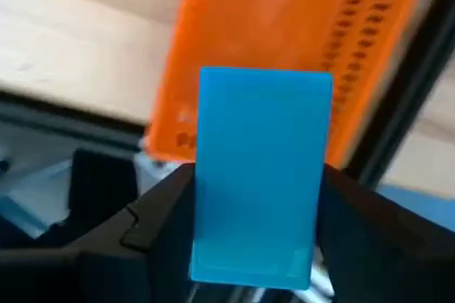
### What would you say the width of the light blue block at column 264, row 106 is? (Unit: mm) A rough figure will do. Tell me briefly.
32 millimeters or so.

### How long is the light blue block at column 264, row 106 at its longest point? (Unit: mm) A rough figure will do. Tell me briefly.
That's around 57 millimeters.

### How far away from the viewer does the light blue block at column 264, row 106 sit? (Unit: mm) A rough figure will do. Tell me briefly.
It's 88 millimeters away.

